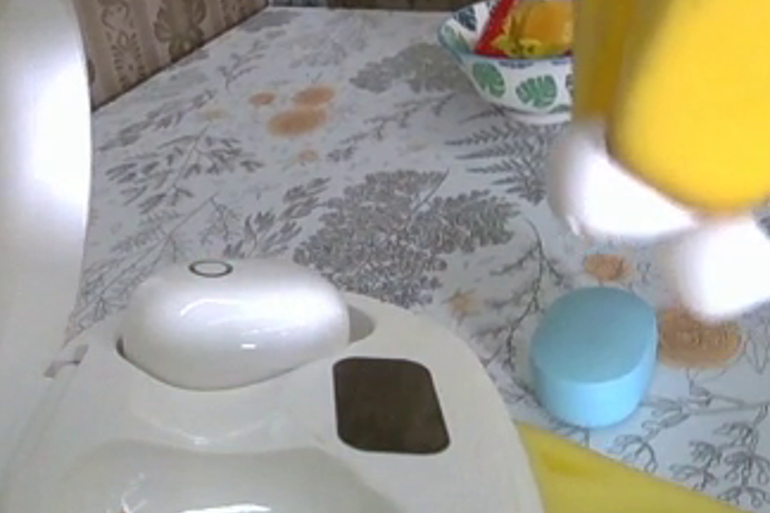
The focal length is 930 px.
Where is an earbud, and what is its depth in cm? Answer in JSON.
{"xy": [212, 324], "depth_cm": 8.0}
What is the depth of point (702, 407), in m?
0.331
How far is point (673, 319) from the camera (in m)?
0.376
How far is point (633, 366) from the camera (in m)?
0.322
